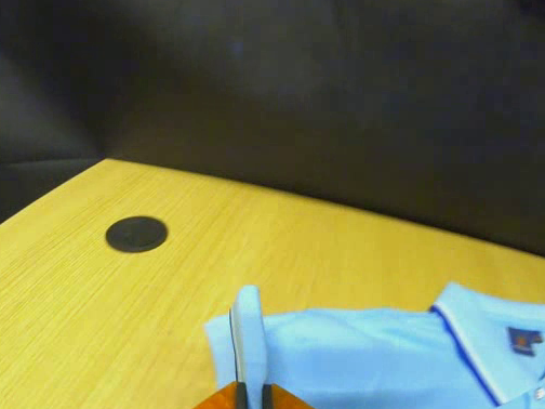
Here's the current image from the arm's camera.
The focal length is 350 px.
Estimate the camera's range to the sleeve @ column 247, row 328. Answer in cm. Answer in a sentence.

In this image, the depth of the sleeve @ column 247, row 328 is roughly 15.8 cm.

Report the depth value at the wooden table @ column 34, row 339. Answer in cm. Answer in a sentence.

The wooden table @ column 34, row 339 sits 15.6 cm from the camera.

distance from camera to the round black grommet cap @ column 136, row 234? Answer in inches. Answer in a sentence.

Along the camera's viewing axis, the round black grommet cap @ column 136, row 234 is 10.3 in out.

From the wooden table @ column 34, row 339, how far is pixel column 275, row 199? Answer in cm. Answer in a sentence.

Pixel column 275, row 199 lies at a distance from the wooden table @ column 34, row 339 of about 24.7 cm.

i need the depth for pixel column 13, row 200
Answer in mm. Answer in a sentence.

The camera is separated from pixel column 13, row 200 by 369 mm.

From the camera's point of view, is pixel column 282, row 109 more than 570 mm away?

no

